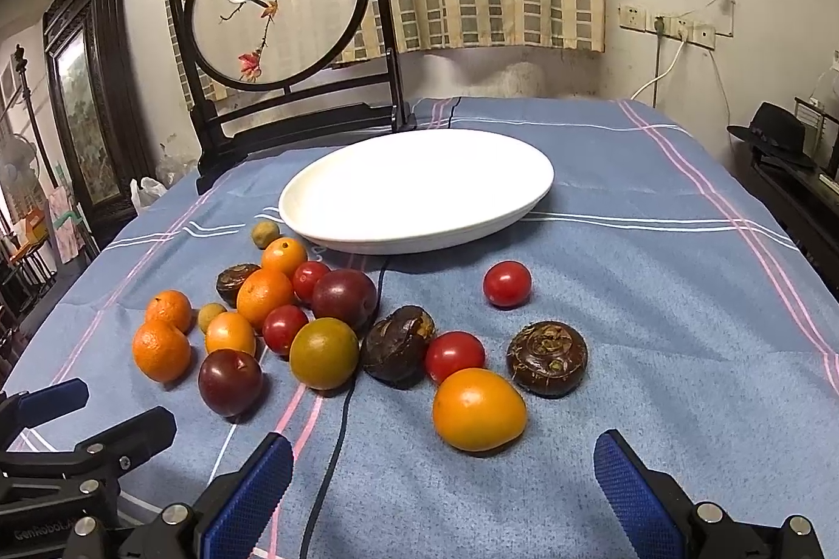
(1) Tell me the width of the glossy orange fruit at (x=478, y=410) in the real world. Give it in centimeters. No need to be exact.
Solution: To grasp the glossy orange fruit at (x=478, y=410), the gripper must open about 4 centimeters.
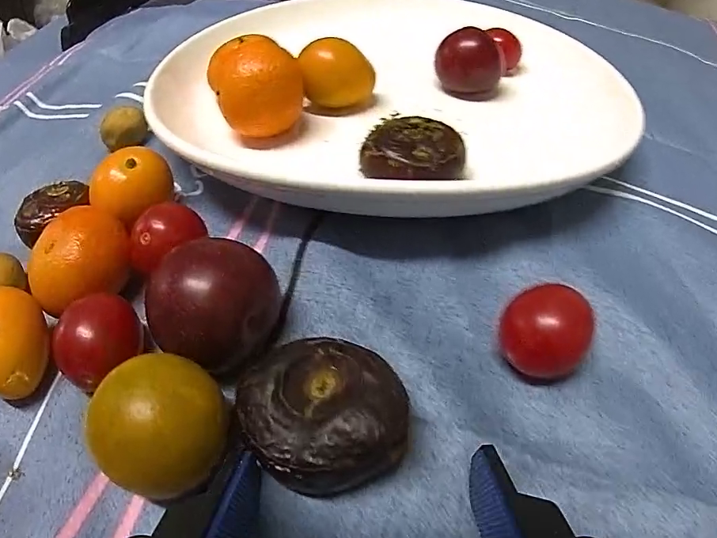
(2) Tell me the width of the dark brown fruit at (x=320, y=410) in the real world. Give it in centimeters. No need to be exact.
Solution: To grasp the dark brown fruit at (x=320, y=410), the gripper must open about 4 centimeters.
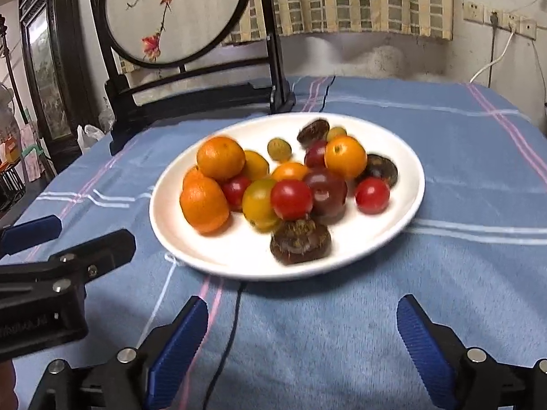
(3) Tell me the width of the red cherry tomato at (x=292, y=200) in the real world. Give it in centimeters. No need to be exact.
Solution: To grasp the red cherry tomato at (x=292, y=200), the gripper must open about 3 centimeters.
